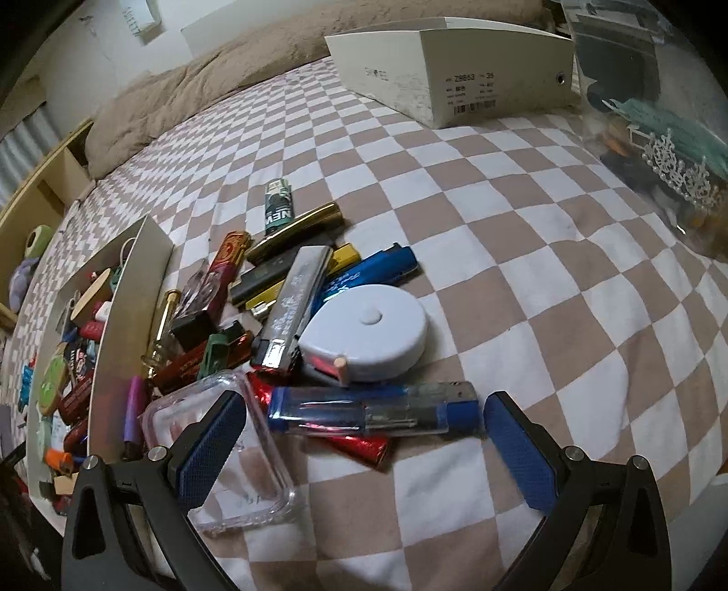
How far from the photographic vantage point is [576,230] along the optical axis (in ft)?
0.468

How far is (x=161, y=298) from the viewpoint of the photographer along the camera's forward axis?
0.675ft

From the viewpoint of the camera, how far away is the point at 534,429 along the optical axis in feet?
0.242

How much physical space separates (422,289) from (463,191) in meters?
0.090

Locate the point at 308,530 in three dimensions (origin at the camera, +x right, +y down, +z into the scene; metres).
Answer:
(-0.025, 0.095, 0.094)

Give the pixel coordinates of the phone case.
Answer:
(237, 449)

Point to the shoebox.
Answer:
(455, 68)

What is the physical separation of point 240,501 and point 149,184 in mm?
606

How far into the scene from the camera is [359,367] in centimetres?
11.2

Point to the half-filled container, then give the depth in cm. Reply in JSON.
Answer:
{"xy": [132, 291], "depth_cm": 17.4}

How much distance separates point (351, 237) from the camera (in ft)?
0.600

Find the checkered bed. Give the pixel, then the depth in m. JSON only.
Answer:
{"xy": [523, 282], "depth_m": 0.133}

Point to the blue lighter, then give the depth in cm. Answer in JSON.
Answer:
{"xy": [373, 411], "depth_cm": 10.4}

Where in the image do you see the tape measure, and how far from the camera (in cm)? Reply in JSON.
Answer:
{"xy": [368, 336], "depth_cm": 11.8}

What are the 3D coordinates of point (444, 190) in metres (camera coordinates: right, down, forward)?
(0.057, -0.089, 0.185)

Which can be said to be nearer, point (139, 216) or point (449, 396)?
point (449, 396)

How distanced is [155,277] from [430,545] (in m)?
0.287

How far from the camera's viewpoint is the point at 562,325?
11.3 centimetres

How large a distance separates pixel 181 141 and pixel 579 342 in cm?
80.4

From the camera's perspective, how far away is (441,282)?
14.8 cm

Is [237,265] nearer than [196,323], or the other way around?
[196,323]

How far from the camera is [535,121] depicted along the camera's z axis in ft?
0.725

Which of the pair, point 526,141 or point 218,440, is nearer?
point 218,440
